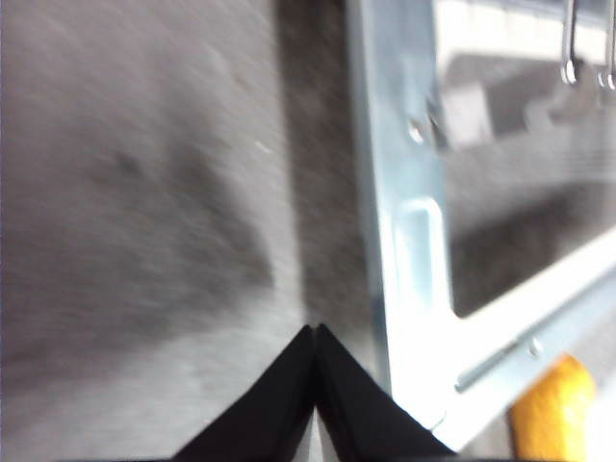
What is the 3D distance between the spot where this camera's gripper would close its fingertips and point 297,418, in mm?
35

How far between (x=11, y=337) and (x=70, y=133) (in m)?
0.049

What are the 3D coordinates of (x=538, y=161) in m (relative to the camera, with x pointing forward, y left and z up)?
(0.254, -0.129, 0.041)

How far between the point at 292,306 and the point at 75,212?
0.073 metres

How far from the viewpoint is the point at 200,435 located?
0.241 feet

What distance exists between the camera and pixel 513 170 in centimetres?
23.5

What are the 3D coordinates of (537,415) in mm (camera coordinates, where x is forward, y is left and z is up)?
(250, -126, -105)

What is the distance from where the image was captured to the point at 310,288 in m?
0.155

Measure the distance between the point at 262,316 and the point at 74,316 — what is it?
5.5cm

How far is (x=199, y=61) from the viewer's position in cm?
12.4

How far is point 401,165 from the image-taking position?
129 millimetres

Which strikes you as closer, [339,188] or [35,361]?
[35,361]

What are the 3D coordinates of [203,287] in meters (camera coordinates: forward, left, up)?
(0.129, 0.033, -0.016)

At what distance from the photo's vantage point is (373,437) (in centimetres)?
6.9

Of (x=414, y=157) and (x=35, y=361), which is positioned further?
(x=414, y=157)

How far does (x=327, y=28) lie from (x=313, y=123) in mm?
33

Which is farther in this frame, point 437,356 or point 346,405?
point 437,356

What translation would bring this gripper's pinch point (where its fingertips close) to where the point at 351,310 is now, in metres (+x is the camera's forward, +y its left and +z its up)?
(0.046, -0.013, -0.001)

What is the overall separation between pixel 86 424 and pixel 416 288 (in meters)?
0.096

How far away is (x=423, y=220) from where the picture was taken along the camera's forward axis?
0.440 feet

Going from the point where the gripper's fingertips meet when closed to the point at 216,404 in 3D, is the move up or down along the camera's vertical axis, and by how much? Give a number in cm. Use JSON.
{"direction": "down", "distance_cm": 2.3}

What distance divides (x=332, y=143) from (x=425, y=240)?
49mm

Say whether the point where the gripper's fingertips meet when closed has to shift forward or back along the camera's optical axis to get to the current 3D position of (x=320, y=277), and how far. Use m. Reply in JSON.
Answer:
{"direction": "forward", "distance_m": 0.035}

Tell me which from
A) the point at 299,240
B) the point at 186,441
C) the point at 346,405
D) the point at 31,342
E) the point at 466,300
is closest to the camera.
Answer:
the point at 346,405

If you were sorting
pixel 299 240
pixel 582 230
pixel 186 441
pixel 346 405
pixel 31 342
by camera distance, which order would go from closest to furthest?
pixel 346 405, pixel 31 342, pixel 186 441, pixel 299 240, pixel 582 230

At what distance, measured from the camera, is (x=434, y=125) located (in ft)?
0.457

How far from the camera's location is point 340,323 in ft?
0.542
